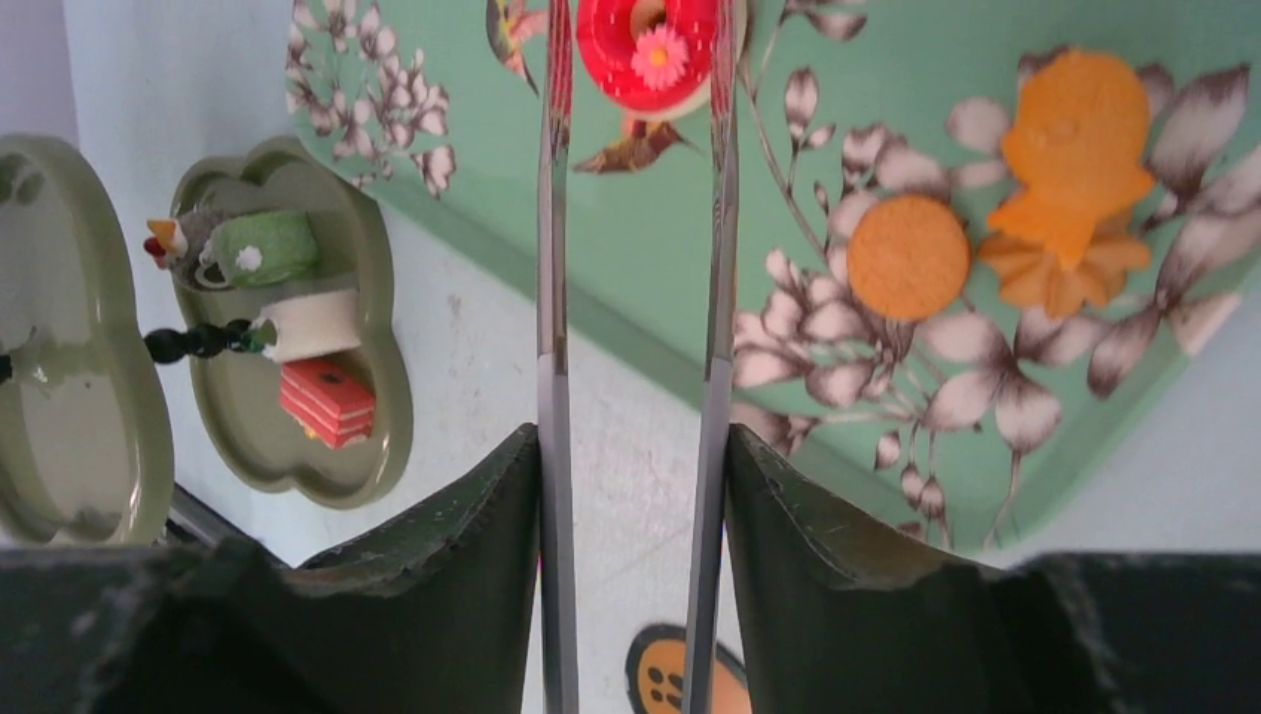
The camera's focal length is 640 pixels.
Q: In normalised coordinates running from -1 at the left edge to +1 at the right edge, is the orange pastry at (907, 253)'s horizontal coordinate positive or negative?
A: positive
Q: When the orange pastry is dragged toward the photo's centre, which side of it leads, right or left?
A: left
